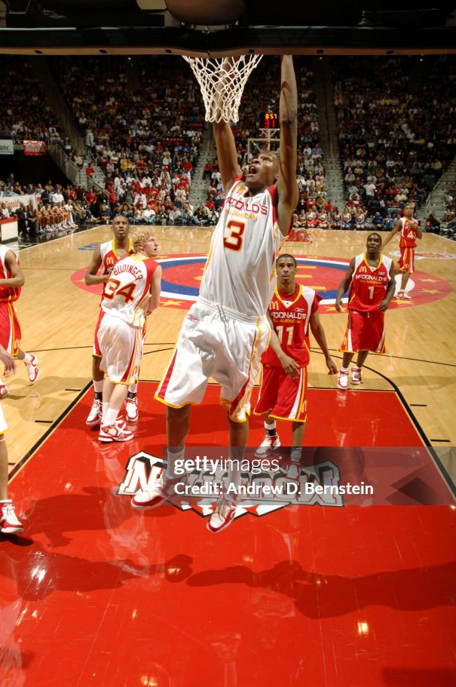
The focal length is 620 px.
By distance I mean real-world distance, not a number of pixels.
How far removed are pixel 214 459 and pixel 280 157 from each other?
2.54m

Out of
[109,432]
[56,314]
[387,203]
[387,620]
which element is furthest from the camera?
[387,203]

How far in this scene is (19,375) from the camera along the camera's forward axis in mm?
6907

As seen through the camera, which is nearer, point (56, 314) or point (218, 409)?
point (218, 409)

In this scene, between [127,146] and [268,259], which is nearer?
[268,259]

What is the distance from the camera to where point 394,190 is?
24.8 metres

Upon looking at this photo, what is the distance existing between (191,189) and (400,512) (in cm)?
2313

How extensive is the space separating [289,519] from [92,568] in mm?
1325

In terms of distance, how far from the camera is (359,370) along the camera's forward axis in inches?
272

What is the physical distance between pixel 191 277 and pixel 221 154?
9.05 m

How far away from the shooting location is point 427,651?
295 centimetres

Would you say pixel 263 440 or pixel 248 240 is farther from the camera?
pixel 263 440

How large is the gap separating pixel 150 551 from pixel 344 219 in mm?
21360

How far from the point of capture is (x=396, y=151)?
1022 inches

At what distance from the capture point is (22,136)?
24699 millimetres

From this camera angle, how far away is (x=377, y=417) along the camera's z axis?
5854 millimetres

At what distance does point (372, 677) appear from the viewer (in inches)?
109

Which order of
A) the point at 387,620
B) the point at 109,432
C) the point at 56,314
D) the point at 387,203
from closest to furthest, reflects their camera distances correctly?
the point at 387,620 < the point at 109,432 < the point at 56,314 < the point at 387,203

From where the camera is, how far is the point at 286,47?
3.61 m

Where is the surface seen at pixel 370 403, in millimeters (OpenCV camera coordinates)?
(1440, 602, 6262)

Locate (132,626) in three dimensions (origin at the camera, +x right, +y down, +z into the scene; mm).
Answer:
(-474, 1398, 3033)

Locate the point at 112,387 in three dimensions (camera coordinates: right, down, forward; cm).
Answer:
(-98, 37, 519)

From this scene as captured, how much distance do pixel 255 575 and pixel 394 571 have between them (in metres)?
0.81
